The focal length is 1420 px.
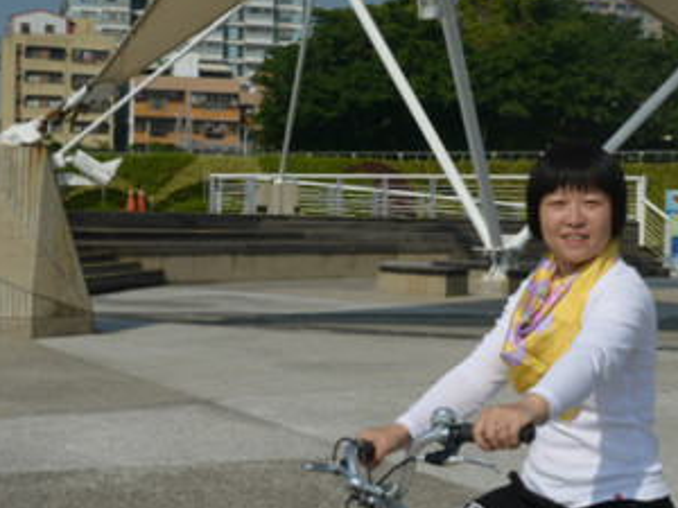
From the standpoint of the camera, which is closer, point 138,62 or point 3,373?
point 3,373

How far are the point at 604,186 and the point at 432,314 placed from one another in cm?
1532

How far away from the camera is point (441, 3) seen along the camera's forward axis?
71.1 feet

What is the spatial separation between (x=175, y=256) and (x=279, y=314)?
7887 millimetres

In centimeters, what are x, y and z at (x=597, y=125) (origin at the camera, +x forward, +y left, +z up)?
(7596, -1393, 694)

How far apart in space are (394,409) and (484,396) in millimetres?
6336

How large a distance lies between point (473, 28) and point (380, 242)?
170ft

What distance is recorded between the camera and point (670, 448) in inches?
313

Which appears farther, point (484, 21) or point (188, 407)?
point (484, 21)

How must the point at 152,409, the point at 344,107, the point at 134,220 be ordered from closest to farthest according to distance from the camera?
the point at 152,409, the point at 134,220, the point at 344,107

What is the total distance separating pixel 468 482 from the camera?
7015 millimetres

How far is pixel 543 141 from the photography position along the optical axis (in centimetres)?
7657

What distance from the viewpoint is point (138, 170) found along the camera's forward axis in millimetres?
61745

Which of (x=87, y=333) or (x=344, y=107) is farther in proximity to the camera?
(x=344, y=107)

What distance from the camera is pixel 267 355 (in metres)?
12.3

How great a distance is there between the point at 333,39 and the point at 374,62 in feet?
10.1

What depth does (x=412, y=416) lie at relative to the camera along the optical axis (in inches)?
105

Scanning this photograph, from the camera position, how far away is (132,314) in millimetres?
16703

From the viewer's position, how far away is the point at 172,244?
2492 centimetres

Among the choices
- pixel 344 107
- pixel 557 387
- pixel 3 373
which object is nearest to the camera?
pixel 557 387

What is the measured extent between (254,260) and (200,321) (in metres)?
9.97

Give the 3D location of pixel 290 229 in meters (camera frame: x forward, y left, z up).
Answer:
(28.63, 0.96, 0.50)

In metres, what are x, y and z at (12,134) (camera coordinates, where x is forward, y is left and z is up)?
(13.85, 3.12, 1.15)
